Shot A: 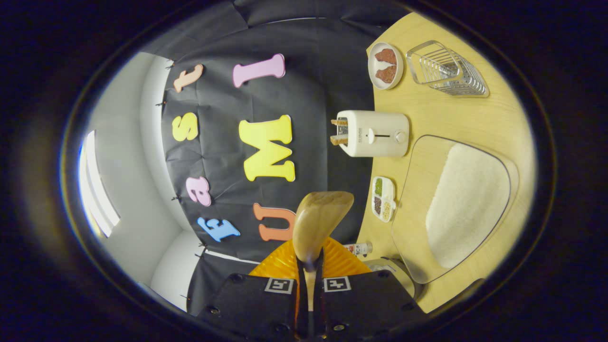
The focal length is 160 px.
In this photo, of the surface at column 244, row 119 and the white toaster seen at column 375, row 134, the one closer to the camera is the white toaster seen at column 375, row 134.
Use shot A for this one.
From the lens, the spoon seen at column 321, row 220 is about 8.9 centimeters away.
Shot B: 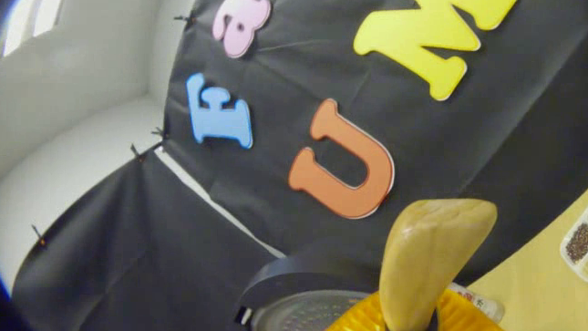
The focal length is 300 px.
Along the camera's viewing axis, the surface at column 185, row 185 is 128.3 centimeters out.
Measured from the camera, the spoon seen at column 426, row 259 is 7.9 centimeters away.
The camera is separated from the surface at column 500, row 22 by 42.5 centimeters.
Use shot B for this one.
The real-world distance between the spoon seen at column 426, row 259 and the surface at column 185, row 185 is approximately 132.5 centimeters.
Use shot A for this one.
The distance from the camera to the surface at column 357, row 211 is 77.5 centimeters.
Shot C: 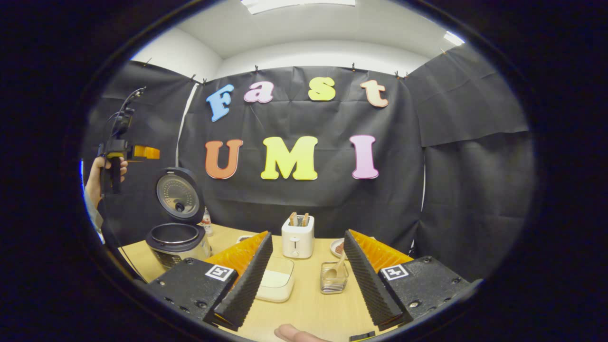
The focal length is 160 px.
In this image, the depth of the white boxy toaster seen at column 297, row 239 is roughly 56.1 centimeters.
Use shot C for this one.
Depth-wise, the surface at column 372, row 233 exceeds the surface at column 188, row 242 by 54.3 centimeters.
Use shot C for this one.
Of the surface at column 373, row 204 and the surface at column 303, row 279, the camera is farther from the surface at column 373, row 204.
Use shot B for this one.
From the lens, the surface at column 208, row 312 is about 97.5 centimeters away.
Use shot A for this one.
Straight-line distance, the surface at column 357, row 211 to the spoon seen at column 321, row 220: 76.6 centimeters.
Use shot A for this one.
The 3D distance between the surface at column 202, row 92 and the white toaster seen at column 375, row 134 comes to 96.4 centimeters.
